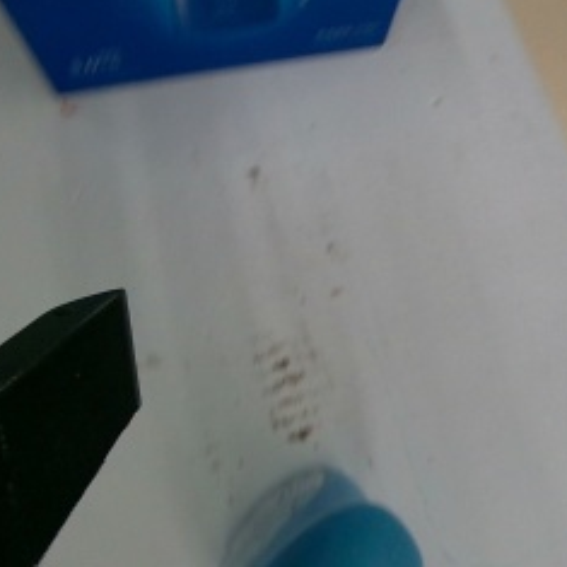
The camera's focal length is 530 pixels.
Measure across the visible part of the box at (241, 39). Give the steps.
Physical size ~ 24.2 cm
Edges: (25, 39), (382, 39)
Size in the image = 382 - 25 = 357 px
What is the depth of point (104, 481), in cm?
30.6
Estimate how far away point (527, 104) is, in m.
0.42
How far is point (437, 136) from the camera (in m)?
0.40
